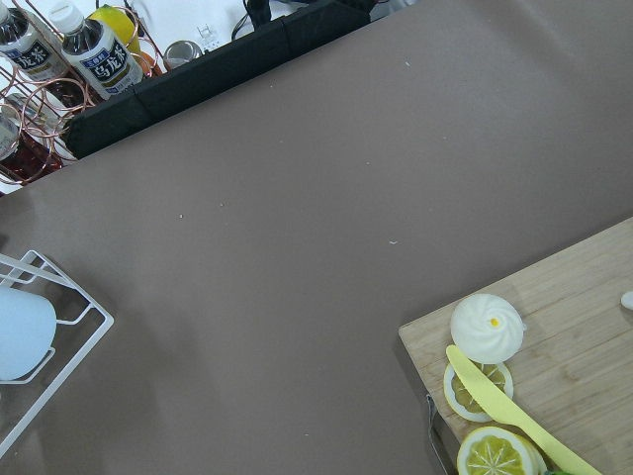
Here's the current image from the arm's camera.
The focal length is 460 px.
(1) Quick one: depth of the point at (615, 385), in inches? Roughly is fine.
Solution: Around 15 in.
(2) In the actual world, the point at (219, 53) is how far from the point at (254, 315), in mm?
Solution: Around 290 mm.
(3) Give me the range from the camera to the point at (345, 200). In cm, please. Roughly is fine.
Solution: Around 49 cm.
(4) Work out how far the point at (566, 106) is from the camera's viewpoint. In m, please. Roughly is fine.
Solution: Around 0.49 m.
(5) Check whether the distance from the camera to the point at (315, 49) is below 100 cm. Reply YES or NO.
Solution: YES.
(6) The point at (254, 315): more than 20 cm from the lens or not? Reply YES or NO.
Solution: YES.
